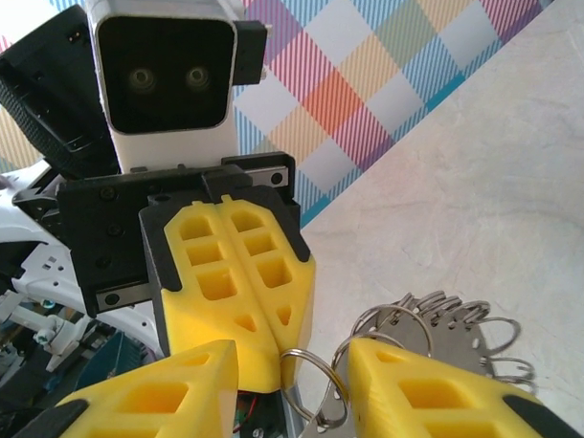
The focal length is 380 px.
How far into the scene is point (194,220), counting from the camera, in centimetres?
13.0 centimetres

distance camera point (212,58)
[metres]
0.124 metres

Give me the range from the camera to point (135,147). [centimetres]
14.5 centimetres

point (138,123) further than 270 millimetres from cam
no

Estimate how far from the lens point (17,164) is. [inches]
25.7 inches

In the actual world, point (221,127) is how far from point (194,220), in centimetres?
4.4 centimetres

